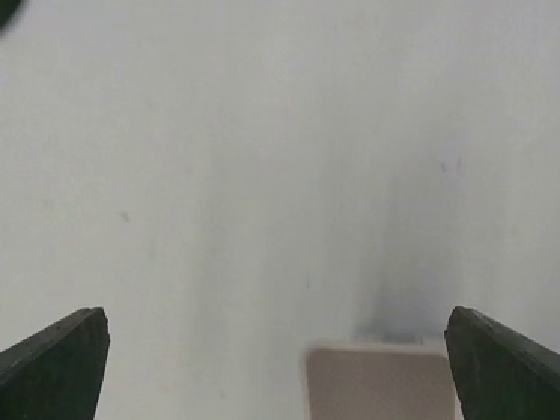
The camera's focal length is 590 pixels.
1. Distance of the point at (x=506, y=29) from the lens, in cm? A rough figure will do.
About 37 cm from the camera.
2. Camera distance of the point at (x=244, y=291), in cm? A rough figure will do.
Somewhere near 37 cm.
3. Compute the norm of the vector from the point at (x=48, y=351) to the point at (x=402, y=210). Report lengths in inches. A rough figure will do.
About 11 in, straight-line.
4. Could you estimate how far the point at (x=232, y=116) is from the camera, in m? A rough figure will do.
The point at (x=232, y=116) sits about 0.41 m away.
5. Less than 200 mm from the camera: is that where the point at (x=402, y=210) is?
nope
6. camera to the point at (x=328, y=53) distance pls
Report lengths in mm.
Depth: 406 mm.
